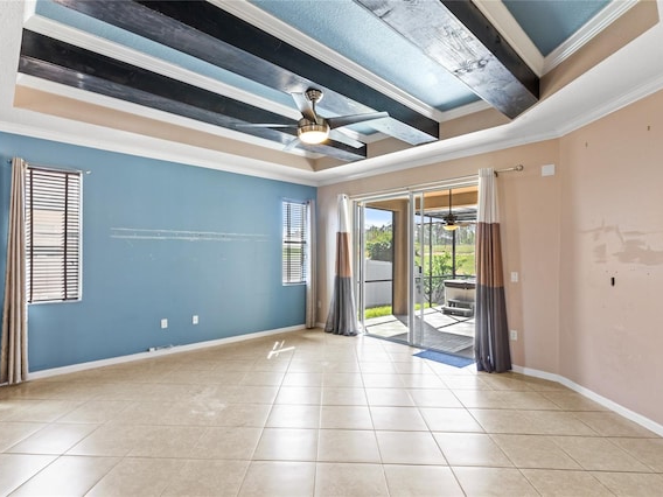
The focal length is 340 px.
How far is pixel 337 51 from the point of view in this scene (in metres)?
2.79

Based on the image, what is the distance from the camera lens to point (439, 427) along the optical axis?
2.70 meters

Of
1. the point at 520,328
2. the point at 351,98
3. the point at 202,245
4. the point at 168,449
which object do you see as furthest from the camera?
the point at 202,245

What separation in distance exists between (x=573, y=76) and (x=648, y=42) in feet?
1.71

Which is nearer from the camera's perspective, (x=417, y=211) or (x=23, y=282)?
(x=23, y=282)

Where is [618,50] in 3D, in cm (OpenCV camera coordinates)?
(195, -134, 224)

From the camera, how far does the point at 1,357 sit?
139 inches

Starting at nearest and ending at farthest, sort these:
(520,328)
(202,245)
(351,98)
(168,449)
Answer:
(168,449) → (351,98) → (520,328) → (202,245)

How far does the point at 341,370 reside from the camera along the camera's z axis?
4.03 meters

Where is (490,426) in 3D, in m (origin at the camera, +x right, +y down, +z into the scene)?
(1.30, 1.45, 2.71)

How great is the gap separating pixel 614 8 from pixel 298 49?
7.11ft

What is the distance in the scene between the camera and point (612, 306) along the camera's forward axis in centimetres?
303

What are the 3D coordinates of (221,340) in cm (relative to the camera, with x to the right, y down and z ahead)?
(-169, 141, 519)

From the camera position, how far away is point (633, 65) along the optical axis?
2405 millimetres

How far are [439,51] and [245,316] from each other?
14.9ft

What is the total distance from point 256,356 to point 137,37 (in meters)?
3.69

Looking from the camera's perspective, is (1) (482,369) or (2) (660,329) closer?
(2) (660,329)

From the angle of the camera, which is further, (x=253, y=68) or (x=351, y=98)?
(x=351, y=98)

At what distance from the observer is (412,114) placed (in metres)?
3.68

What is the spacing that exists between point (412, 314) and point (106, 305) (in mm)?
4133

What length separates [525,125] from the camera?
352 centimetres

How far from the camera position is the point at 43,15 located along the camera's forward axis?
2448 mm

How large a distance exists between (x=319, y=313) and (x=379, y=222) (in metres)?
2.05
